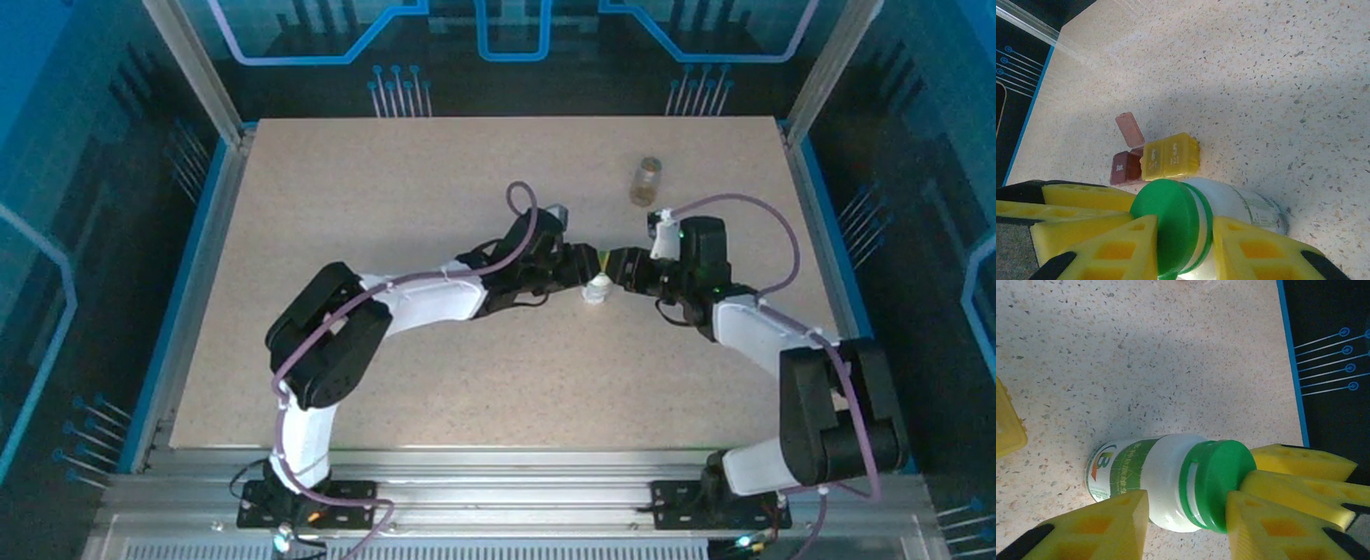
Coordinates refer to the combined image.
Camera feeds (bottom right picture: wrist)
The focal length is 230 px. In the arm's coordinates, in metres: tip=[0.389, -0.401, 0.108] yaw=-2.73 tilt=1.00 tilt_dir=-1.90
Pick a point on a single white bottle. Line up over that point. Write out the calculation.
Single white bottle: at (1142, 478)
Going straight down, the gripper lands at: (1186, 503)
Gap right in the image: about -0.003 m
Gap up in the image: about 0.009 m
Image right, in the arm's axes = (cos(yaw), sin(yaw)) = (cos(-2.73), sin(-2.73)) = (-0.916, -0.400)
Image up, in the arm's axes = (-sin(yaw), cos(yaw)) = (0.400, -0.916)
Move = gap right * image right + gap up * image up = -0.003 * (-0.916, -0.400) + 0.009 * (0.400, -0.916) = (0.006, -0.007) m
New position = tip + move = (0.389, -0.401) + (0.006, -0.007) = (0.395, -0.408) m
Length of the move = sqrt(0.006^2 + (-0.007)^2) = 0.009 m
Lined up already (within 0.02 m)? 0.009 < 0.02, so yes
